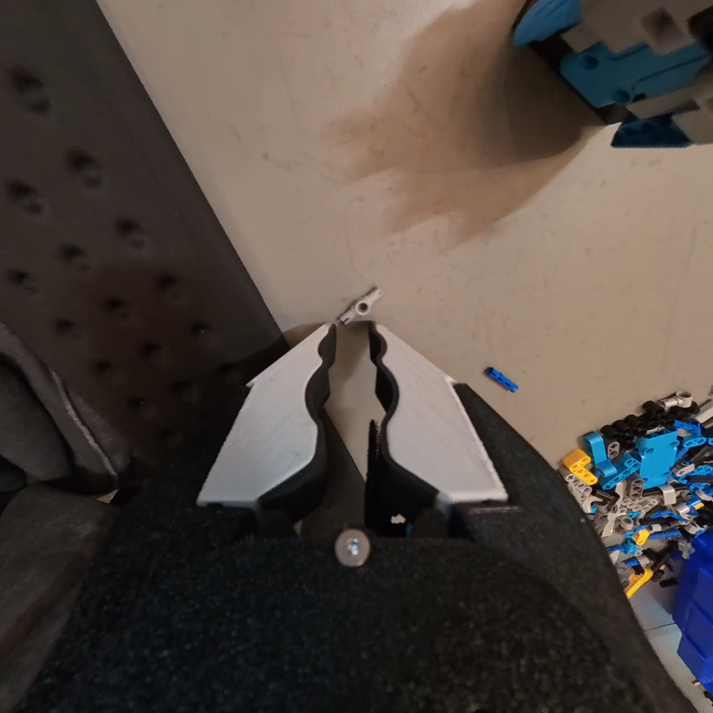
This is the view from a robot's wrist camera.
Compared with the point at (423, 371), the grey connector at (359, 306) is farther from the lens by 4.8 cm.
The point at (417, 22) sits 10.5 cm from the camera.
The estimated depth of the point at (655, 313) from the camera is 16.7 cm.
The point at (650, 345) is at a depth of 17.7 cm.
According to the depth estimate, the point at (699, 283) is 16.0 cm from the camera.
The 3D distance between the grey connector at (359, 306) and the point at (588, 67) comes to 11.1 cm.
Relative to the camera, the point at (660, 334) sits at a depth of 17.4 cm.
